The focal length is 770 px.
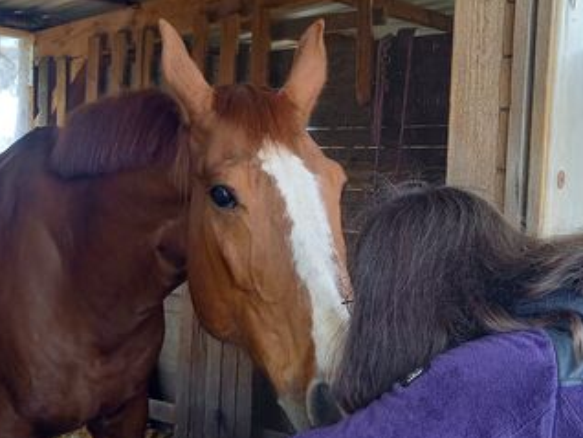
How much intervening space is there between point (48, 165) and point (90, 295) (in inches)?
15.5

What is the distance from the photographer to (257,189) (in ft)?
4.87

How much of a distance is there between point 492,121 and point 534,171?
13 centimetres

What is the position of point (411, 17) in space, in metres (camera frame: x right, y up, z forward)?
(0.69, 1.16, 4.43)

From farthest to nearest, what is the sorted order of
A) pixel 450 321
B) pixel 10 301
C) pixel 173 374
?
pixel 173 374 → pixel 10 301 → pixel 450 321

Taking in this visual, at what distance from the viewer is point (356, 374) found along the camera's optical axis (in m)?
1.04

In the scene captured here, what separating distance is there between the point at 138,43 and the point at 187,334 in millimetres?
1808

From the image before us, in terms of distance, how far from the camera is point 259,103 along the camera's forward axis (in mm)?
1615

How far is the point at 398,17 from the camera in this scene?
4.37m

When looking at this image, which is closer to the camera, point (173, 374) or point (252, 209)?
point (252, 209)

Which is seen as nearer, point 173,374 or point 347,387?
point 347,387

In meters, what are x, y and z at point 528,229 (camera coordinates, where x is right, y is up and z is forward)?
(0.47, -0.02, 1.52)

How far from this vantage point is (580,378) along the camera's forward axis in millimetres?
883

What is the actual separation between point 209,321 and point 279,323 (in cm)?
27

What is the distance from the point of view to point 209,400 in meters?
4.03

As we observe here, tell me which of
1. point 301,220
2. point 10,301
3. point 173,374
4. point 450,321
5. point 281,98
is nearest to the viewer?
point 450,321

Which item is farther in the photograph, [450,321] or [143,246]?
[143,246]

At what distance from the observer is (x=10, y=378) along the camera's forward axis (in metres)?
2.07

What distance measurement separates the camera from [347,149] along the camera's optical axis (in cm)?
438

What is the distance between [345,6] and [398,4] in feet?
1.69

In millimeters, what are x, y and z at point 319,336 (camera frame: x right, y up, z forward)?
(50, -207, 1345)

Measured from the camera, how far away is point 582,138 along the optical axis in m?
1.66

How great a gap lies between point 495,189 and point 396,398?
2.45 ft
